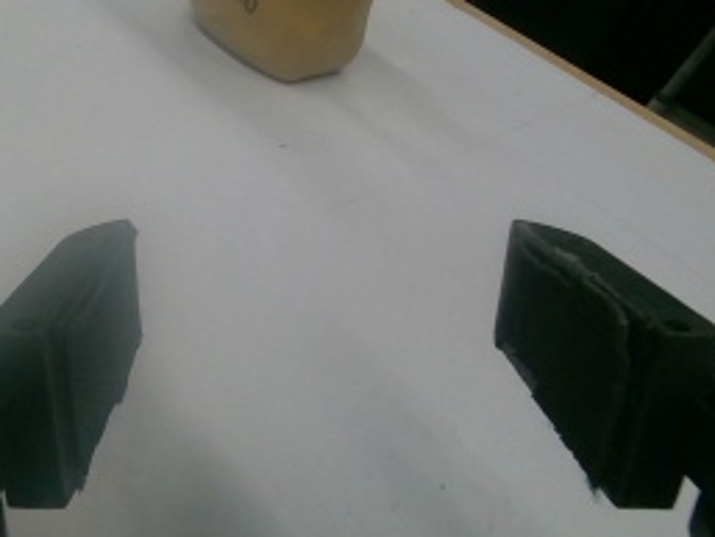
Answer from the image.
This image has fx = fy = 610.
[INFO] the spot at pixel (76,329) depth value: 6.8 cm
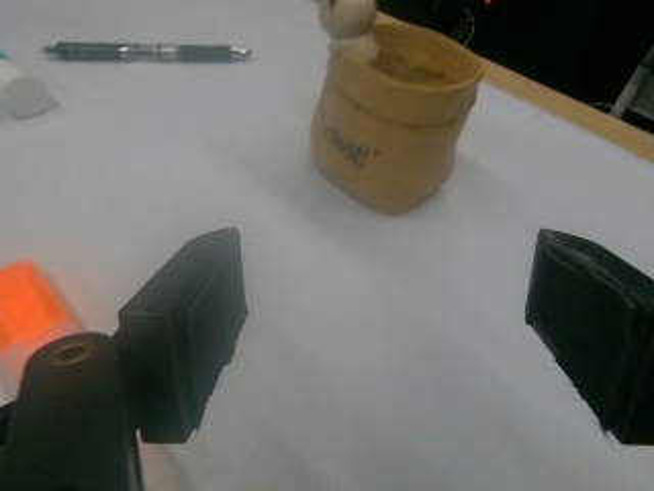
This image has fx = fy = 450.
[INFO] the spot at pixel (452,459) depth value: 15.8 cm
